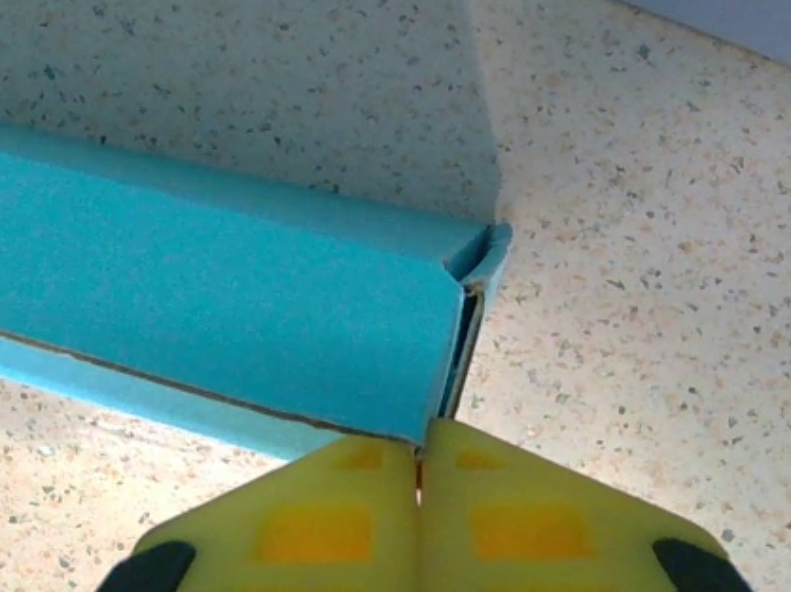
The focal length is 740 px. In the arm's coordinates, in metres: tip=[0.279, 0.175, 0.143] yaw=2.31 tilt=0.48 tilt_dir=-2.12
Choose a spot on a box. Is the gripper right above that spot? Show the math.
Box: pixel (252, 313)
Going straight down, the gripper lands at: (482, 302)
Offset right in the picture ≈ -0.020 m
Offset up in the picture ≈ 0.020 m
Picture right, in the arm's axes = (cos(yaw), sin(yaw)) = (cos(2.31), sin(2.31)) = (-0.674, 0.739)
Picture up, in the arm's axes = (-sin(yaw), cos(yaw)) = (-0.739, -0.674)
Move = offset right × picture right + offset up × picture up = -0.020 × (-0.674, 0.739) + 0.020 × (-0.739, -0.674) = (-0.001, -0.028) m
New position = tip + move = (0.279, 0.175) + (-0.001, -0.028) = (0.278, 0.147) m
Distance to move = √((-0.001)² + (-0.028)²) = 0.028 m
Lined up (within 0.02 m)? 0.028 ≥ 0.02, so no
